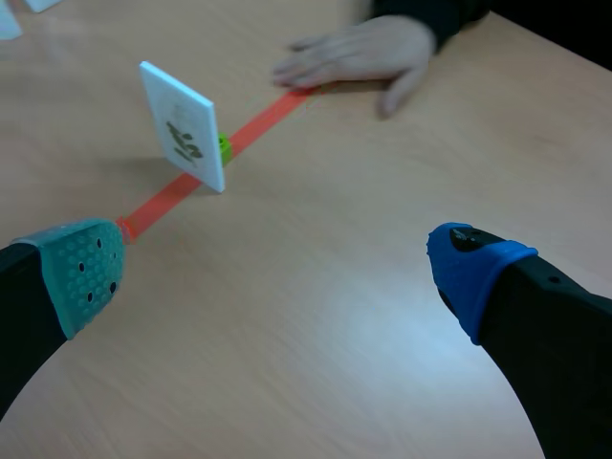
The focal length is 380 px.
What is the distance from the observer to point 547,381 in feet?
0.237

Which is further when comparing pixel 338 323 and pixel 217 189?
pixel 217 189

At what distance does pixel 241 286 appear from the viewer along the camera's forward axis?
0.957 ft

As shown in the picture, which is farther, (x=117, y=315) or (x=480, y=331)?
(x=117, y=315)

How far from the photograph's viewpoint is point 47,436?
0.764 ft

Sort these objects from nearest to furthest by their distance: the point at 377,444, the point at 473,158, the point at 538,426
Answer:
the point at 538,426, the point at 377,444, the point at 473,158

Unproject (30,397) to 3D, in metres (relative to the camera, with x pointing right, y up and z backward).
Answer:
(-0.185, -0.111, -0.242)

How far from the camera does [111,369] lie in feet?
0.835

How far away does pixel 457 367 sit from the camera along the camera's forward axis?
10.92 inches

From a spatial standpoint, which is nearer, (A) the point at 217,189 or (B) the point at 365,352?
(B) the point at 365,352

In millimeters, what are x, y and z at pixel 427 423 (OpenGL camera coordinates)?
(81, -136, -258)

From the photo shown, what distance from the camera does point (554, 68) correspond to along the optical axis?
46.3 centimetres

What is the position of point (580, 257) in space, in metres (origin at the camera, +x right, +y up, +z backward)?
(0.243, -0.027, -0.334)

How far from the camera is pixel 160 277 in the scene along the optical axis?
0.289 m

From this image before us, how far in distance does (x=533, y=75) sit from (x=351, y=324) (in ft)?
1.284

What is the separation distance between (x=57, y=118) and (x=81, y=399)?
26.1 centimetres

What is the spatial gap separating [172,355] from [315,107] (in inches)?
10.67

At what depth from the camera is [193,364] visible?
0.857 feet

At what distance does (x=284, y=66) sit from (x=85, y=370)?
34.2 centimetres

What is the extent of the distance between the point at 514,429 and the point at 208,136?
0.303 m

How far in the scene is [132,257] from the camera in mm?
295

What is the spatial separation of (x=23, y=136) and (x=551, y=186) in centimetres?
50.8

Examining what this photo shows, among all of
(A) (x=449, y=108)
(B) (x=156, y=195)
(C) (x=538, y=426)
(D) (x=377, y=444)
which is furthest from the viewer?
(A) (x=449, y=108)
